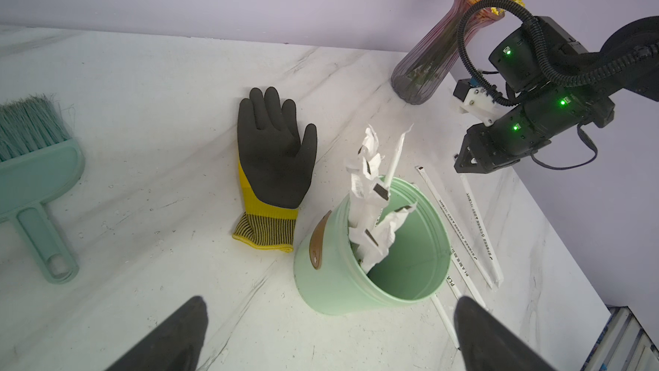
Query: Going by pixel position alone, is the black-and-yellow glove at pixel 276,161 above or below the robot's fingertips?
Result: above
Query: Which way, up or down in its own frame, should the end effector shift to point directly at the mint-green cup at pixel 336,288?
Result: down
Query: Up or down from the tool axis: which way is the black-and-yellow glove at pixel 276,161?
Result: down
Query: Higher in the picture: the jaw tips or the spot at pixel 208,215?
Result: the spot at pixel 208,215
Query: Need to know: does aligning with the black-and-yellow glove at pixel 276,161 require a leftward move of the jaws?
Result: yes
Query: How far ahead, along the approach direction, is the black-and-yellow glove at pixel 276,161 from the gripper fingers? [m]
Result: ~0.262 meters
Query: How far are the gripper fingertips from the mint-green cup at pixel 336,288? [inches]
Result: ~5.5 inches
